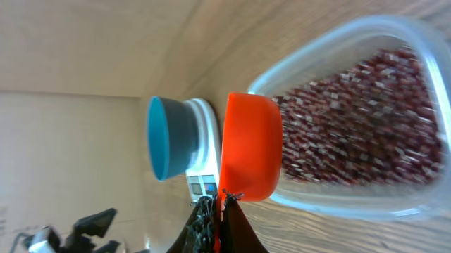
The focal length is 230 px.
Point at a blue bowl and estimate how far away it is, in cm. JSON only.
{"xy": [173, 133], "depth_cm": 37.9}
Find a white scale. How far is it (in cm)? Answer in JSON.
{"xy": [202, 171], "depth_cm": 45.5}
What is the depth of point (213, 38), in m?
0.441
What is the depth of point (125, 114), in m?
1.167
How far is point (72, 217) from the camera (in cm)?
101.3
